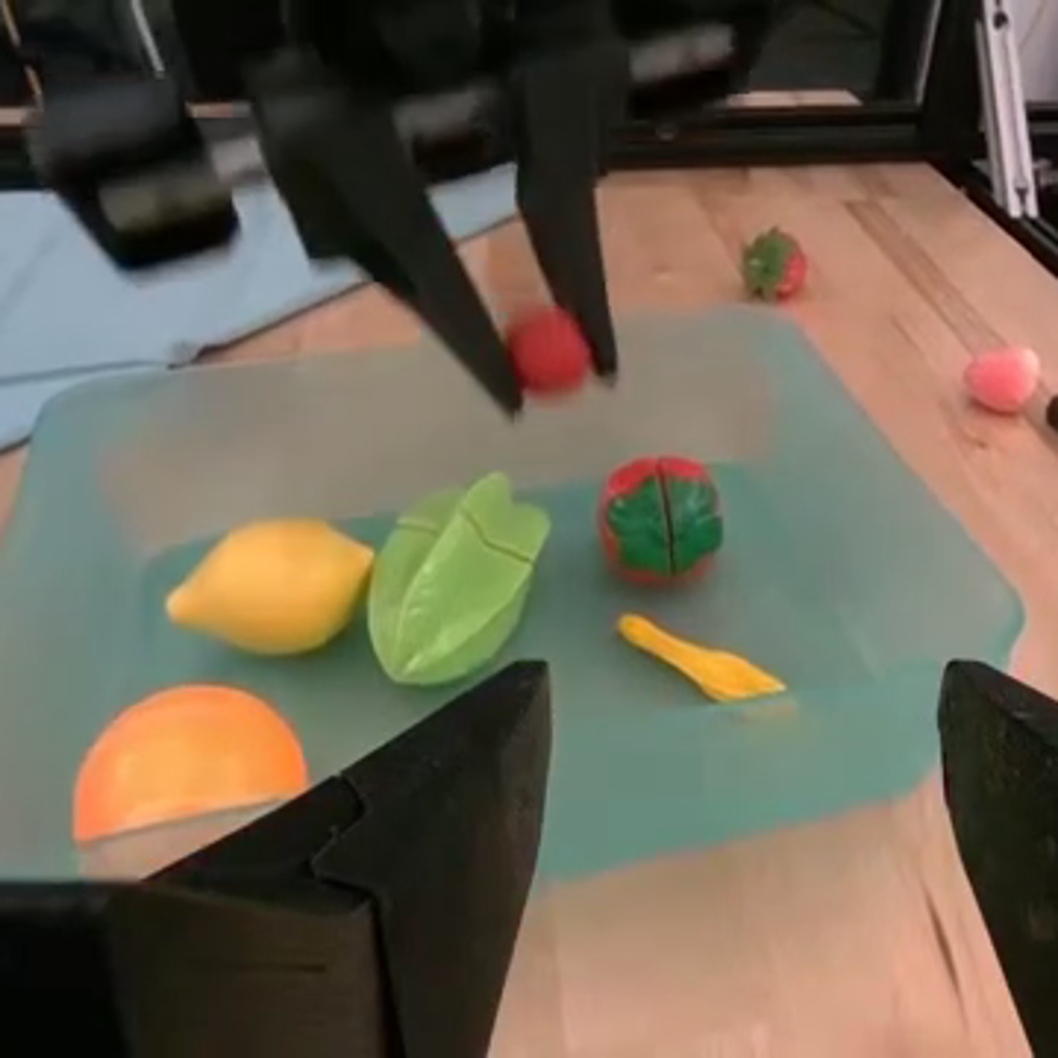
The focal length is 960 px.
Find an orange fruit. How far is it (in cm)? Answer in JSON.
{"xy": [195, 753], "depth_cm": 21.7}
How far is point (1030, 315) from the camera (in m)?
0.513
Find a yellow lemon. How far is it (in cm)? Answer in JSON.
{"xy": [265, 598], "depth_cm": 28.5}
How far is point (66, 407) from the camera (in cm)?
29.9
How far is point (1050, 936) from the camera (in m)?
0.081
